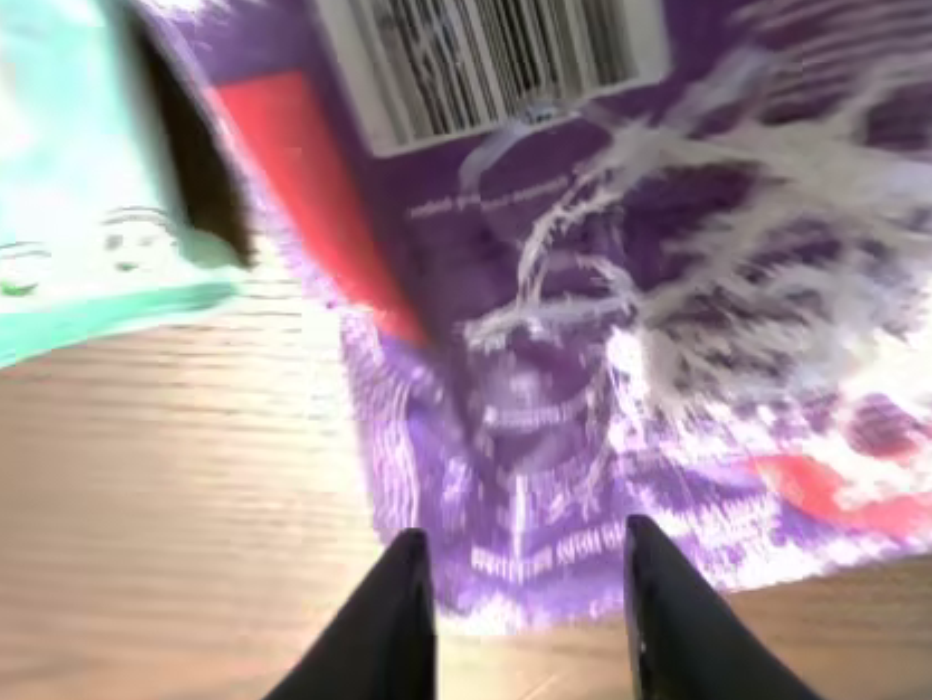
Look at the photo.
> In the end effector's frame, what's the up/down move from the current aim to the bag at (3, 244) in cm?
3.9 up
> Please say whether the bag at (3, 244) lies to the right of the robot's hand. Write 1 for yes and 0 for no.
0
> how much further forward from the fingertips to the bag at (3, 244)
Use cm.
2.2
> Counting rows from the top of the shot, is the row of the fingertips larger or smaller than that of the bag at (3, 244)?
larger
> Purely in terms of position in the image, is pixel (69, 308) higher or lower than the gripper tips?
higher
